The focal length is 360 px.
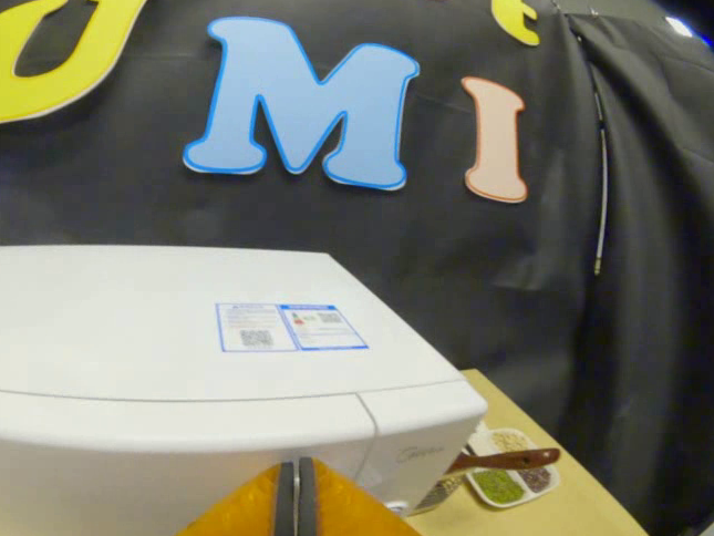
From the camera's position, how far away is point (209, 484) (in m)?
0.12

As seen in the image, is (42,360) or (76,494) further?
(42,360)

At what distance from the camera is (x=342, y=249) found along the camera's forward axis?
0.57 m

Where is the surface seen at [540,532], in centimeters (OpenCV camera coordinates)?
(28.9, 39.2, 30.7)

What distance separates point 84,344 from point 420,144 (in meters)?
0.60

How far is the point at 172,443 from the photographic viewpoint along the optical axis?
0.11m

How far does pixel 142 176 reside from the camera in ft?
1.34

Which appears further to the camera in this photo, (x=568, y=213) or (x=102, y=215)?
(x=568, y=213)

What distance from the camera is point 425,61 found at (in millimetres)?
571

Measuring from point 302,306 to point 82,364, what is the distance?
0.519 feet

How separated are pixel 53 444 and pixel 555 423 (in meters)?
1.10

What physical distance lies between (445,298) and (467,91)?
48.5 cm

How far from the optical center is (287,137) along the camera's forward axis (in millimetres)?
491

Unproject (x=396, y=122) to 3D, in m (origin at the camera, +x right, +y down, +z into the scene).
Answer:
(0.078, -0.285, 0.564)

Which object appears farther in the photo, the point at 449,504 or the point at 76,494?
the point at 449,504

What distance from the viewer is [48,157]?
1.064 ft

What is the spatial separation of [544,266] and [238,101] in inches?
28.93

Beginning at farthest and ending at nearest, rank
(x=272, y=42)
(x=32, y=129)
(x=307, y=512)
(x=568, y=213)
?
(x=568, y=213) → (x=272, y=42) → (x=32, y=129) → (x=307, y=512)

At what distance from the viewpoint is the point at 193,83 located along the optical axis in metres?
0.41

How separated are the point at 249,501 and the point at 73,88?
543 mm

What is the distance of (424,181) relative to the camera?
24.07 inches

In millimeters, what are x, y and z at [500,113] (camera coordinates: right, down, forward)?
(328, -387, 664)

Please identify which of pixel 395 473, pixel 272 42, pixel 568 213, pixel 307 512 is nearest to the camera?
pixel 307 512
